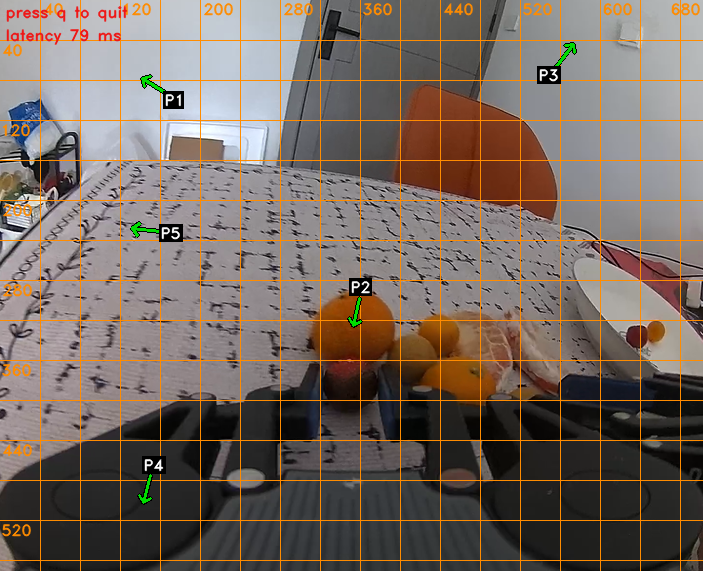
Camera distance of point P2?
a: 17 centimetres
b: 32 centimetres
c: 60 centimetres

a

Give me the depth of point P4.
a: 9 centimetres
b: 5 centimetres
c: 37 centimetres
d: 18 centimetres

b

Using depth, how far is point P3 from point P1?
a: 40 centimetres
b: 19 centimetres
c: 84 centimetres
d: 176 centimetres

d

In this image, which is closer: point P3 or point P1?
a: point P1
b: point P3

b

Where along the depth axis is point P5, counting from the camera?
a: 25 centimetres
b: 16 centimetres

a

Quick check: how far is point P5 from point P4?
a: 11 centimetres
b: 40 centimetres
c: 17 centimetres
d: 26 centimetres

d

